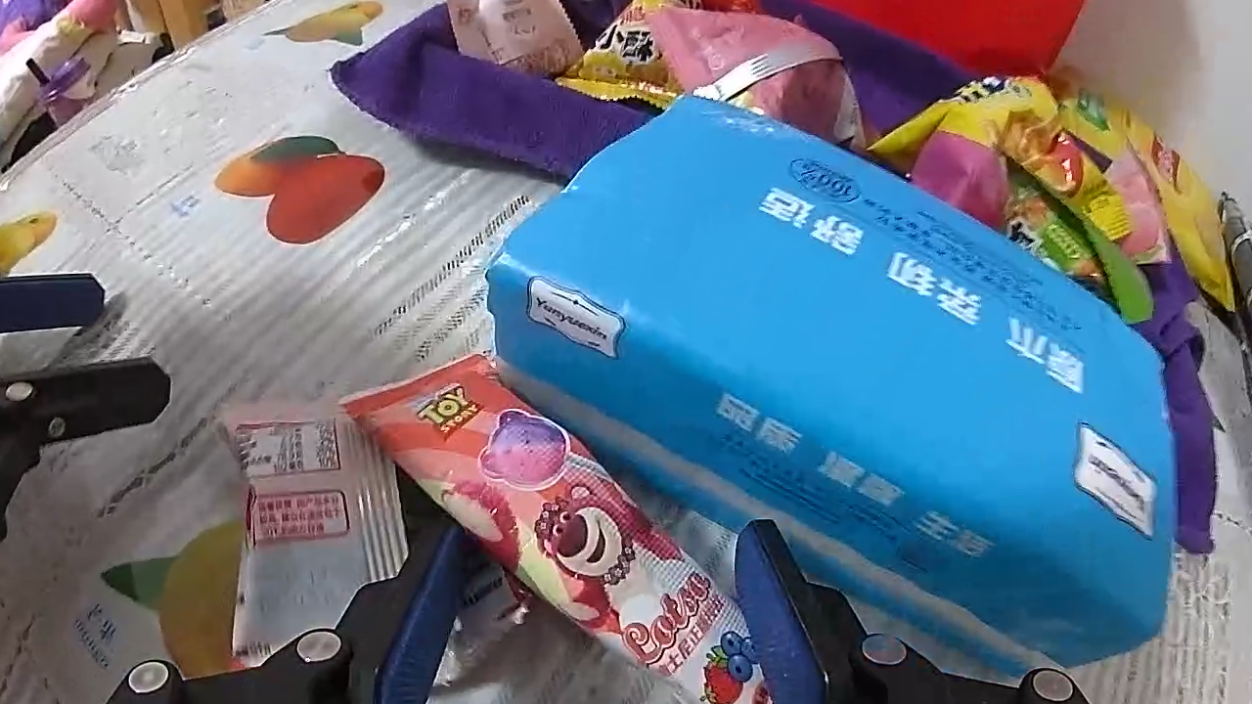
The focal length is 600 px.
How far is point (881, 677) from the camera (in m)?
0.067
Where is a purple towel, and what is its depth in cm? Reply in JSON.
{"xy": [433, 85], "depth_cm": 19.4}
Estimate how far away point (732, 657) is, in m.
0.105
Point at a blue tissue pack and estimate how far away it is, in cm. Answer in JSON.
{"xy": [834, 378], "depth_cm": 9.4}
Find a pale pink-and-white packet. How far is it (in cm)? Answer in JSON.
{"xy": [306, 506], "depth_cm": 10.7}
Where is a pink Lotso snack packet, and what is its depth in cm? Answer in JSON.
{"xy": [580, 545], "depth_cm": 10.8}
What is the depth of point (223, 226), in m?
0.187
